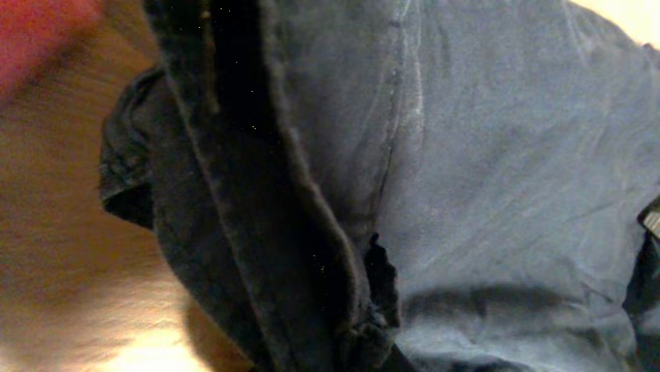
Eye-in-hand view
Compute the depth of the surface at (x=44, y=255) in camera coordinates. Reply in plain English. Somewhere near 9.1cm.
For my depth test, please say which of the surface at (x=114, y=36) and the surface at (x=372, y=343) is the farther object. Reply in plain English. Probably the surface at (x=114, y=36).
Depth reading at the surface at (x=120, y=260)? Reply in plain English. It's 10.1cm away.
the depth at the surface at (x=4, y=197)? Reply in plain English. Roughly 8.6cm from the viewpoint.
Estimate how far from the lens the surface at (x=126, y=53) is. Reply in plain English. The surface at (x=126, y=53) sits about 9.8cm away.
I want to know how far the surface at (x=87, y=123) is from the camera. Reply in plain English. It's roughly 9.4cm from the lens.
